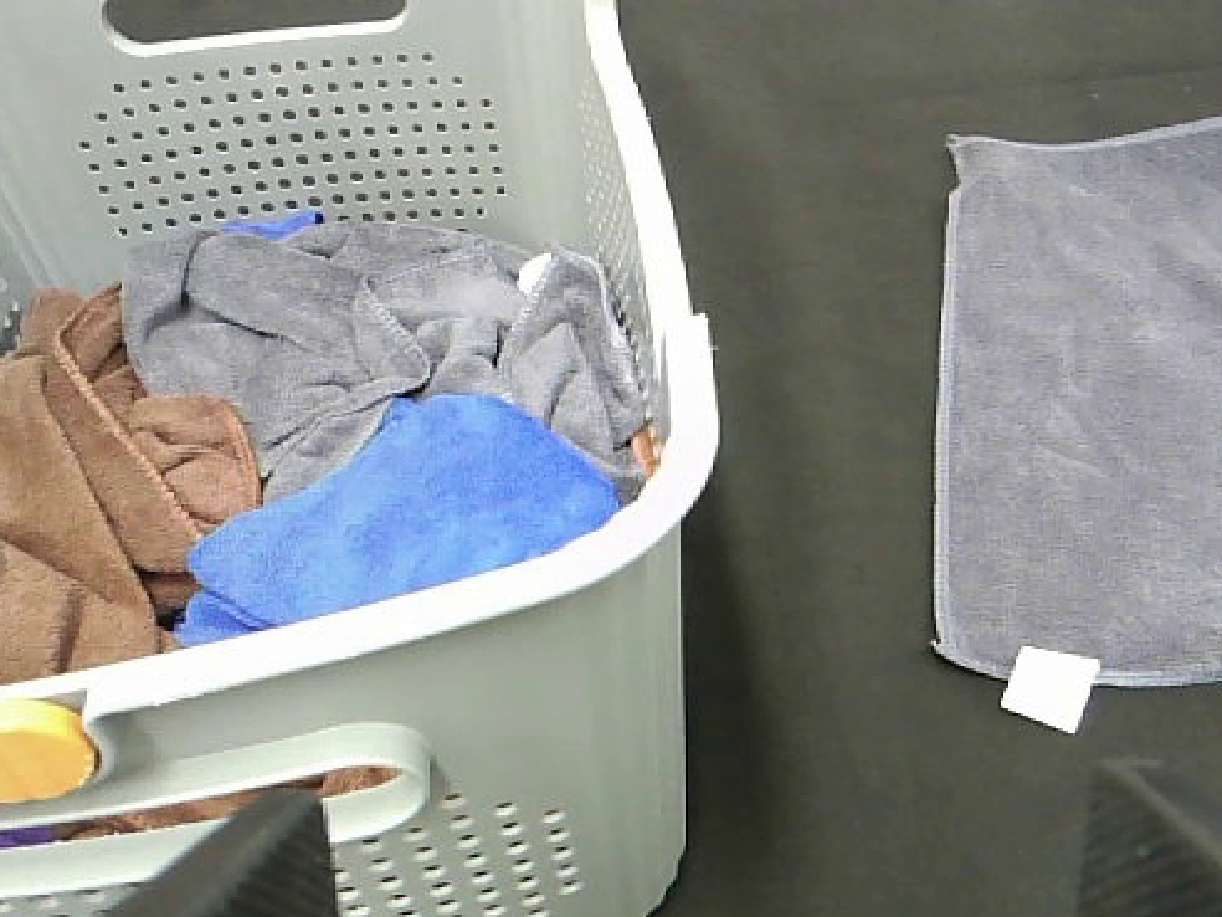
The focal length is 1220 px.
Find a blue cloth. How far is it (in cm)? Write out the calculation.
Location: (460, 490)
Edge pixels: (189, 557), (573, 447)
Size in the image = √((573 - 189)² + (557 - 447)²) = 399 px
Physical size ≈ 13.5 cm
Distance = focal length · physical size / size in the image = 1220 · 13.5 / 399 = 41.3 cm
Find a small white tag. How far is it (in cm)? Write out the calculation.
Location: (1051, 684)
Edge pixels: (1011, 671), (1086, 698)
Size in the image = √((1086 - 1011)² + (698 - 671)²) = 80 px
Physical size ≈ 2.6 cm
Distance = focal length · physical size / size in the image = 1220 · 2.6 / 80 = 39.6 cm
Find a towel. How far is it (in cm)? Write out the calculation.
Location: (334, 321)
Edge pixels: (134, 363), (623, 353)
Size in the image = √((623 - 134)² + (363 - 353)²) = 489 px
Physical size ≈ 18.0 cm
Distance = focal length · physical size / size in the image = 1220 · 18.0 / 489 = 44.9 cm
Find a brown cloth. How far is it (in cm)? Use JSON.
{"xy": [45, 570], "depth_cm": 38.9}
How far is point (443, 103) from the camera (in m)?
0.521
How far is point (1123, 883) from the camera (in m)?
0.110
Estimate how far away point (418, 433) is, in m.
0.443
